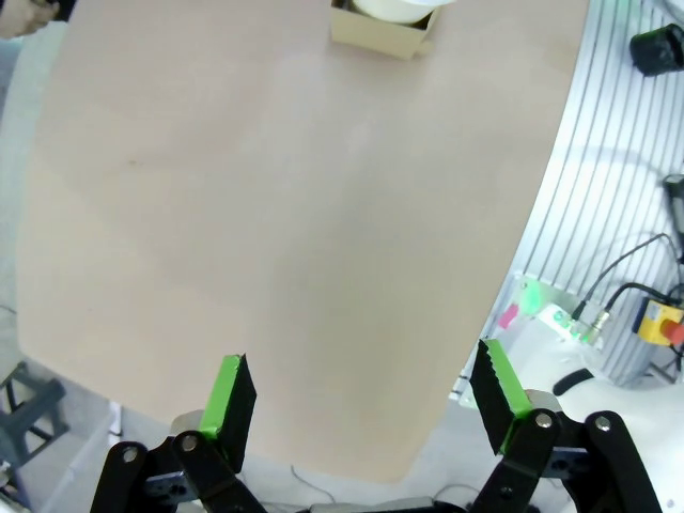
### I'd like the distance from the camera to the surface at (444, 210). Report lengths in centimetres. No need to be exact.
40 centimeters.

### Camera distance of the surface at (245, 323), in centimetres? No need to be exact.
43 centimeters.

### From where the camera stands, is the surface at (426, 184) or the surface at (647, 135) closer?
The surface at (426, 184).

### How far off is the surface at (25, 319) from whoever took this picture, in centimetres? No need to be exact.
43 centimeters.

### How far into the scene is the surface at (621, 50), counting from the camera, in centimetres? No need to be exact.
48 centimeters.

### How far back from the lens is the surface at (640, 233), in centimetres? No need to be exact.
55 centimeters.

